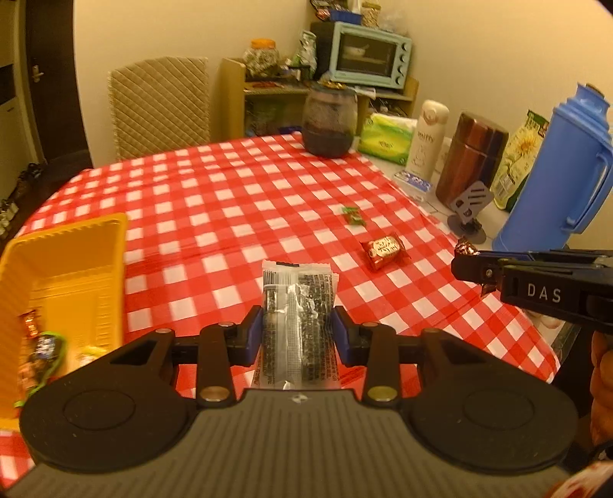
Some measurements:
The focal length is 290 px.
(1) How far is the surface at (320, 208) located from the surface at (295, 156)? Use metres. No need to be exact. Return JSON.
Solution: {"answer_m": 0.22}
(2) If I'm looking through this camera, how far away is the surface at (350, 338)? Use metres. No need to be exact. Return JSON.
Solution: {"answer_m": 0.10}
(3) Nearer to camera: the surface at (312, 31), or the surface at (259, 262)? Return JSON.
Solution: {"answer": "surface at (259, 262)"}
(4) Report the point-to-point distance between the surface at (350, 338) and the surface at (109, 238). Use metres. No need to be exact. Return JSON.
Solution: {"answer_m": 0.35}
